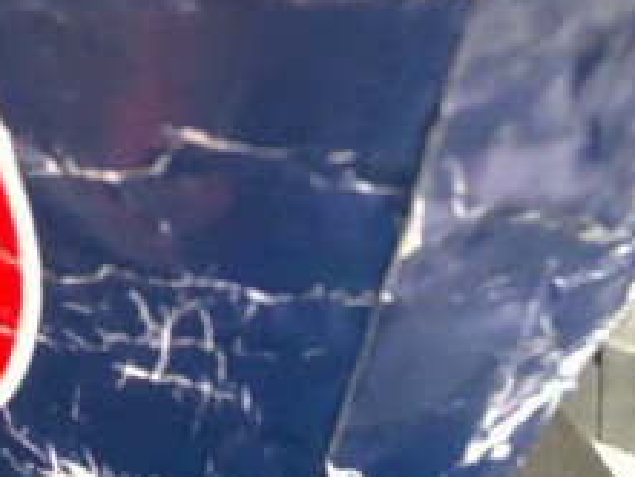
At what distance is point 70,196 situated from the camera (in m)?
0.05

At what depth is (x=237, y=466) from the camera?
2.44 inches

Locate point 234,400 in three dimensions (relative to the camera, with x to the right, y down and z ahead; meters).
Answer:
(-0.005, 0.010, 0.058)

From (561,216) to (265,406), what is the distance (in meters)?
0.02

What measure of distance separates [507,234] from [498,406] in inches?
0.55

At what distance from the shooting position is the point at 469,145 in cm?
4.8

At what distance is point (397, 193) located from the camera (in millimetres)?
49

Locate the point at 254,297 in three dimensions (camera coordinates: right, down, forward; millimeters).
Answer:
(-4, 3, 53)

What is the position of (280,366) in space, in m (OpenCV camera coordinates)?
(-0.002, 0.007, 0.056)

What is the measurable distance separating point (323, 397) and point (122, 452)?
0.046ft

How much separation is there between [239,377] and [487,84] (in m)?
0.02

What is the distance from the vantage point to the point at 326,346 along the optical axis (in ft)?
0.18

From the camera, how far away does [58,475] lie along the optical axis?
0.06 metres

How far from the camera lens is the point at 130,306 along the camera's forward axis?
5.3 cm

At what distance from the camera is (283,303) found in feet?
0.17

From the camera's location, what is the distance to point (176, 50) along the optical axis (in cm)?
4.4
